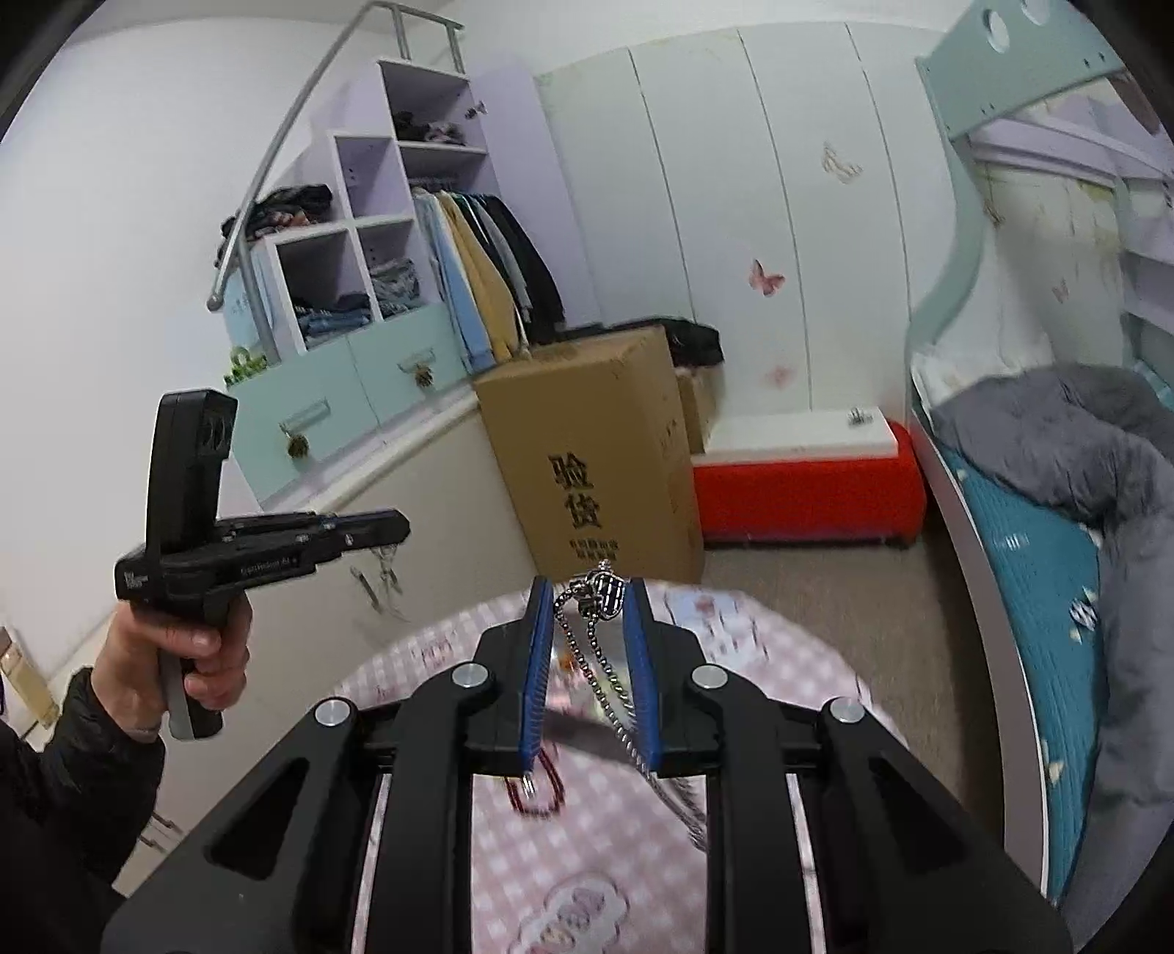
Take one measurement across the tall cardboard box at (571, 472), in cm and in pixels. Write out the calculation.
Physical size ≈ 51.7 cm
Opposite edges: (506, 484), (689, 452)
Apparent size = sqrt((689 - 506)^2 + (484 - 452)^2) = 186 px
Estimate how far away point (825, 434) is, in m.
1.30
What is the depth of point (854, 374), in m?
1.36
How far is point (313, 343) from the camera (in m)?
0.86
